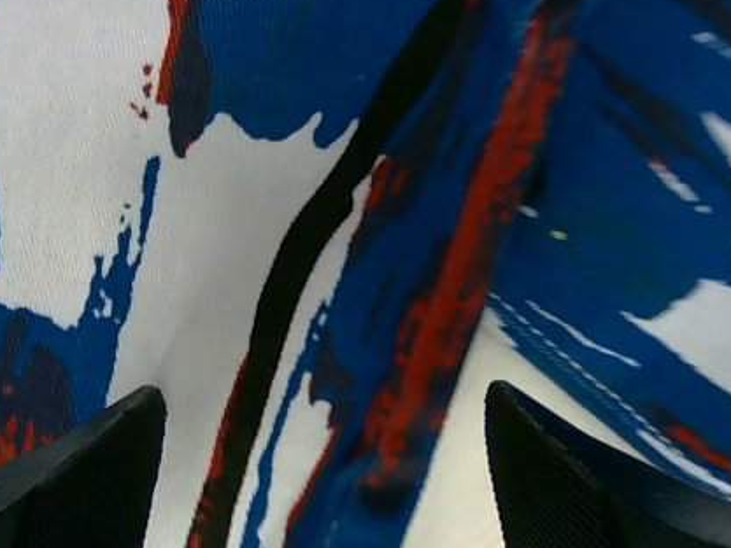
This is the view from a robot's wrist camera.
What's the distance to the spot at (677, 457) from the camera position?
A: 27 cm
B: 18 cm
B

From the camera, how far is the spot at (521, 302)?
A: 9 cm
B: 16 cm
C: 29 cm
B

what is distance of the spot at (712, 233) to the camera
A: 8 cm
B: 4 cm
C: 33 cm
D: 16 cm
D

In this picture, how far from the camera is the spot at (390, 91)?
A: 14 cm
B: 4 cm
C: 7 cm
A

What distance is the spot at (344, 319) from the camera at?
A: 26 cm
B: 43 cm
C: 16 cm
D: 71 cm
C

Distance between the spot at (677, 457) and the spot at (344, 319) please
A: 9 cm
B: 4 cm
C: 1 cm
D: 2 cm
A

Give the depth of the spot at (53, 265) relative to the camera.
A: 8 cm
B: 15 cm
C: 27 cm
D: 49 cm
B

